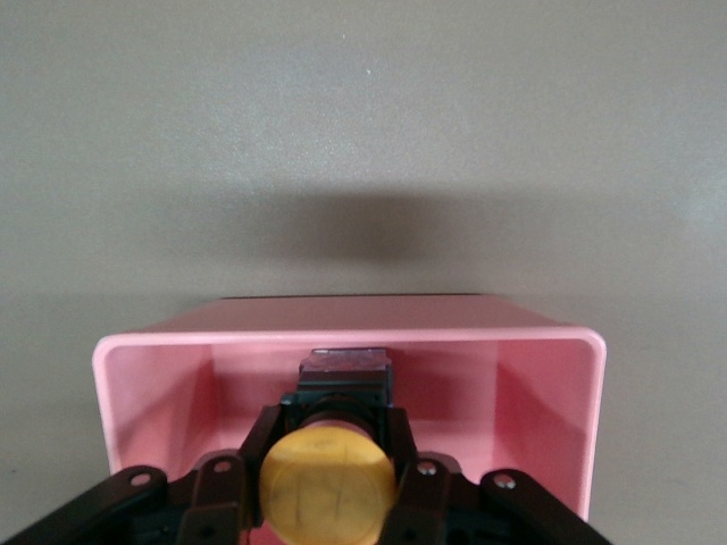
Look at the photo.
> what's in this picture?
A black gripper holding a round yellow object over an open pink container on a grey surface.
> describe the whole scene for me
A pink rectangular bin sits on a plain, slightly shiny grey surface. Black gripper fingers reach in from the bottom edge with a round yellow piece between them, in front of the bin's opening. A dark block-shaped item is visible just beyond the yellow piece, and a soft shadow falls on the surface behind the bin.
> Need depth of the yellow cap near (328, 483) from the camera.
11.3 centimeters
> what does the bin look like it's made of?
It looks like smooth molded plastic.
